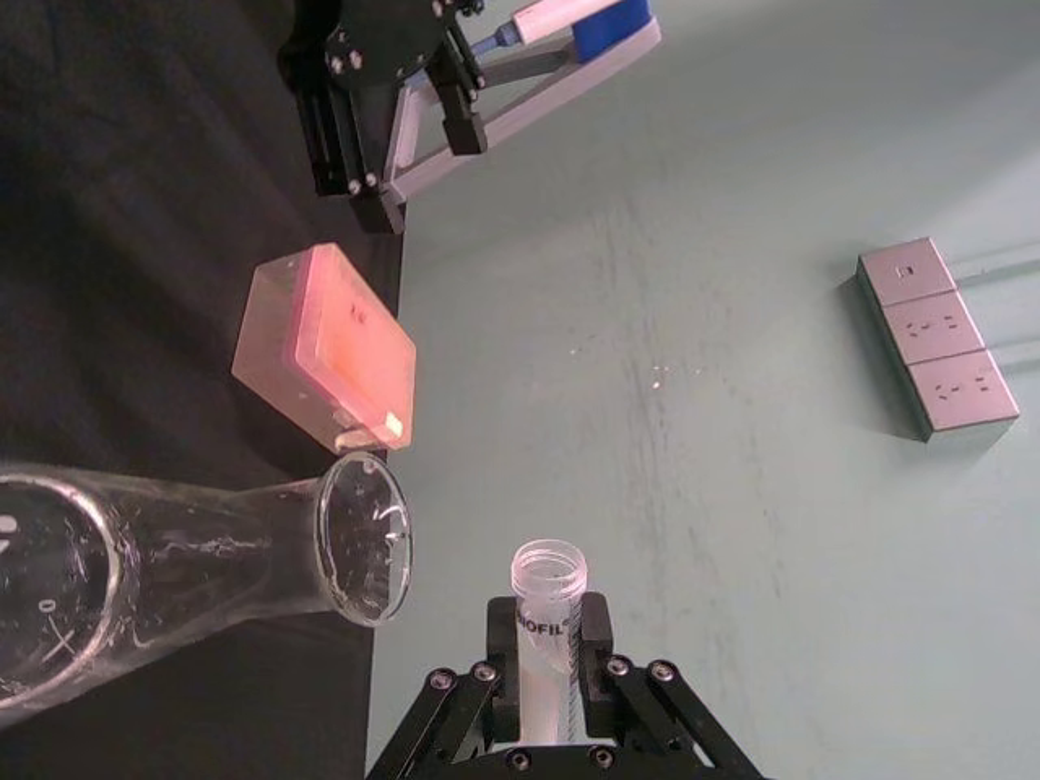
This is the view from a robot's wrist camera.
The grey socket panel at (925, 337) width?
~0.095 m
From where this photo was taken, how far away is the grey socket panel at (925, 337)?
~0.744 m
